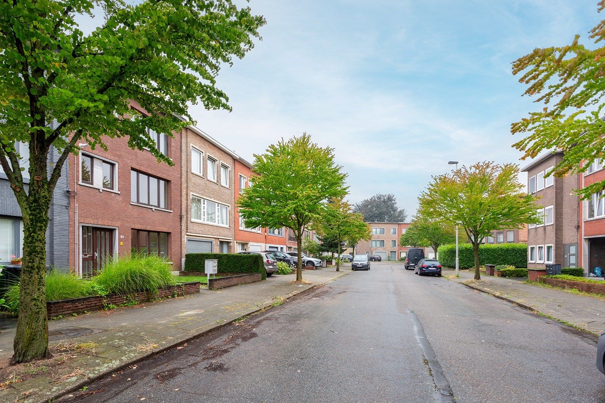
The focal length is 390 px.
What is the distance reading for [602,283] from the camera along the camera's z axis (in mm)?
15070

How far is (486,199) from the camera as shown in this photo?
21609 mm

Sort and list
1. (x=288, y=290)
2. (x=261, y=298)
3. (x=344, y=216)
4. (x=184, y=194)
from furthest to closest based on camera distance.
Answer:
(x=344, y=216), (x=184, y=194), (x=288, y=290), (x=261, y=298)

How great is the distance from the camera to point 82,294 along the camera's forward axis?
955cm

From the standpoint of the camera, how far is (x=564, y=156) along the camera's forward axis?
9125 mm

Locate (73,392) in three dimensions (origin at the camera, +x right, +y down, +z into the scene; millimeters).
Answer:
(-2725, 2282, 4633)

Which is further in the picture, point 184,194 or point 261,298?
point 184,194

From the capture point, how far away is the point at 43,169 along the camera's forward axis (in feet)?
18.5

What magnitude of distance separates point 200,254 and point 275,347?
1618cm

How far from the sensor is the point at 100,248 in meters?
16.3

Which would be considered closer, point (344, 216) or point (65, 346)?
point (65, 346)

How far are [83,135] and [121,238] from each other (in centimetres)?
1241

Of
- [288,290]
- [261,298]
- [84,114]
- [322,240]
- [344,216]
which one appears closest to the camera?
[84,114]

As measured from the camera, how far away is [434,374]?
5.24 metres

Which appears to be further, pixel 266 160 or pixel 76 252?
pixel 266 160

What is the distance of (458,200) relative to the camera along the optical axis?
22188mm

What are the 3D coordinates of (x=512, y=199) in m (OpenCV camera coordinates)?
(11.30, -0.12, 20.91)

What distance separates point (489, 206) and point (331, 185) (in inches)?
361

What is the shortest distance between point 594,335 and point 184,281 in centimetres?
1238

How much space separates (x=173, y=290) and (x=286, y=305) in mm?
3575

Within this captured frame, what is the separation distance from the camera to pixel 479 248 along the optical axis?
37.5 metres

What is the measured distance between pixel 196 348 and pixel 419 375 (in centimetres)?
368

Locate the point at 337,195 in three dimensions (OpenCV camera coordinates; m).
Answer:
(1.81, -0.31, 20.09)
